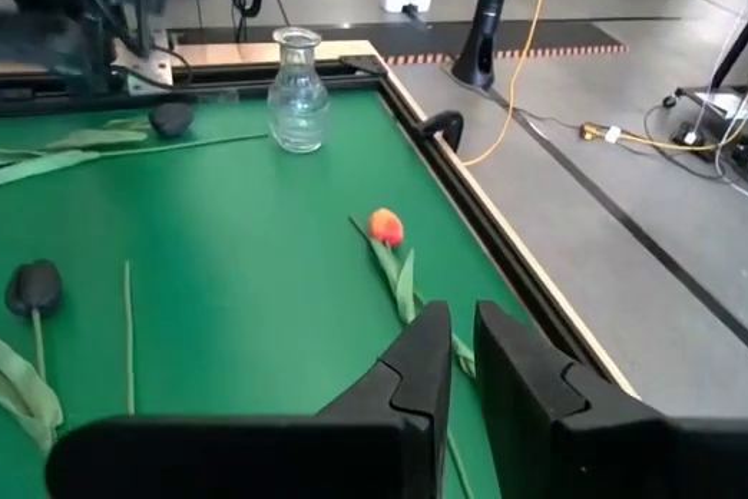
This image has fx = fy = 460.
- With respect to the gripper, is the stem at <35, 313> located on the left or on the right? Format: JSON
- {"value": "left"}
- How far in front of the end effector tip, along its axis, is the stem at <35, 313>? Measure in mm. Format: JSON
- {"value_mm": 214}
